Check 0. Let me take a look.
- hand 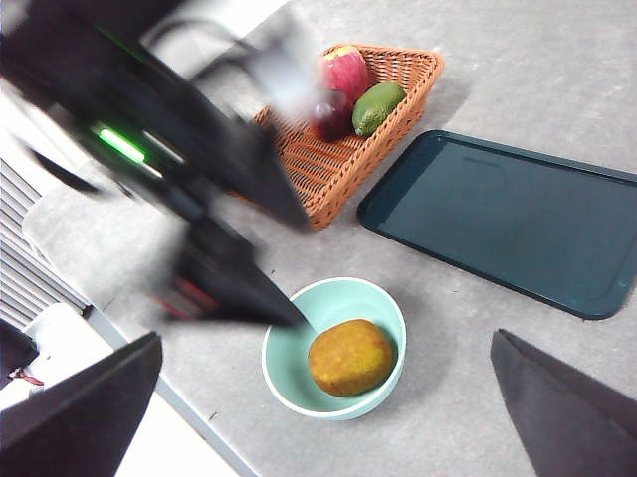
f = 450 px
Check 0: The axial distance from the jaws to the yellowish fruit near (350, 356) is nineteen centimetres.
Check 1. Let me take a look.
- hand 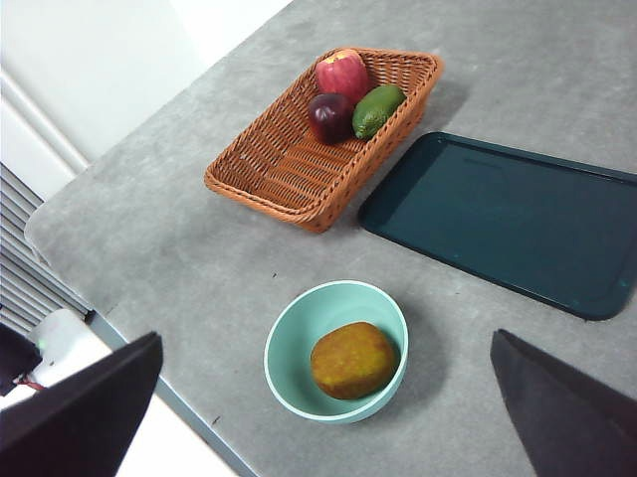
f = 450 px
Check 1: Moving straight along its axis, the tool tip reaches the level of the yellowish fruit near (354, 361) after nineteen centimetres.
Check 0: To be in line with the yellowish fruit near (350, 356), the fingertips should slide two centimetres to the right.
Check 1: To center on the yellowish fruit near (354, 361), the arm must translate right.
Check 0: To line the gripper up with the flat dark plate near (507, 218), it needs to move eighteen centimetres to the right.
